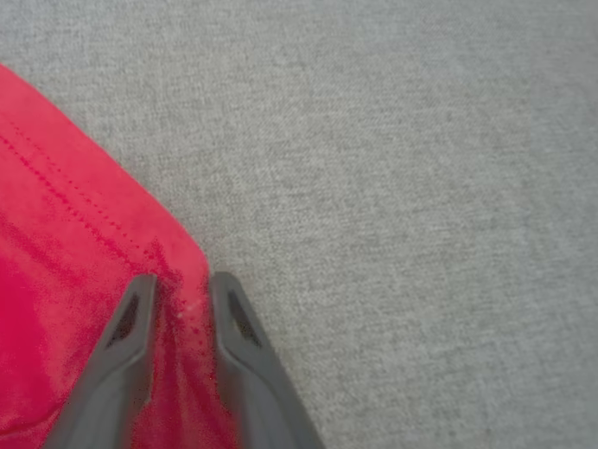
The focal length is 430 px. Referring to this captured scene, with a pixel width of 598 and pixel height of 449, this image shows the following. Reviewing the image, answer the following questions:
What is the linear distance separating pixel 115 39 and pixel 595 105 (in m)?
0.154

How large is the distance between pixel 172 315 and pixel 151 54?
0.287 ft

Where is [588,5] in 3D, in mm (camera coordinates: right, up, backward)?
(103, 79, -186)

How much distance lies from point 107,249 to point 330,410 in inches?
2.62

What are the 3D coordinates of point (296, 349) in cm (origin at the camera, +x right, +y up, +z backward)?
(0.0, -2.9, -9.9)

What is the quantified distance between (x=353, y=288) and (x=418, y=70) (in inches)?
3.13

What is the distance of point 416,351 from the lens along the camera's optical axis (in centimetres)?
10.6

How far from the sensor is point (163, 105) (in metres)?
0.126

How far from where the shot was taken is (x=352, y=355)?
0.102m

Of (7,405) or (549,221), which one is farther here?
(549,221)

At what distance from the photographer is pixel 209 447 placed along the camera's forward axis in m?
0.086

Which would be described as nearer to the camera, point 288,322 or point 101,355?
point 101,355

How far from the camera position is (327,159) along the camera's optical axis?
0.127 metres

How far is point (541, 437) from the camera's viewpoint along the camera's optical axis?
0.102m

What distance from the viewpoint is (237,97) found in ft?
0.434

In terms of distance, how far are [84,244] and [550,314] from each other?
0.118 meters

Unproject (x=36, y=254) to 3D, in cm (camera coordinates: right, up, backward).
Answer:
(-6.6, -0.7, -9.7)

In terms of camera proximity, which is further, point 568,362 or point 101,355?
point 568,362

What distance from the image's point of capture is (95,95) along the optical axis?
0.403ft

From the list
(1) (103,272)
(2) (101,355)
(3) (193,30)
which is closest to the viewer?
(2) (101,355)

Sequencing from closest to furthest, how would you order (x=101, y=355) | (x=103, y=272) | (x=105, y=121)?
(x=101, y=355) < (x=103, y=272) < (x=105, y=121)

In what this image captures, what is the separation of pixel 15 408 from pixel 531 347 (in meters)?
0.122

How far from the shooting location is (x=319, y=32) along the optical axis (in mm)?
153
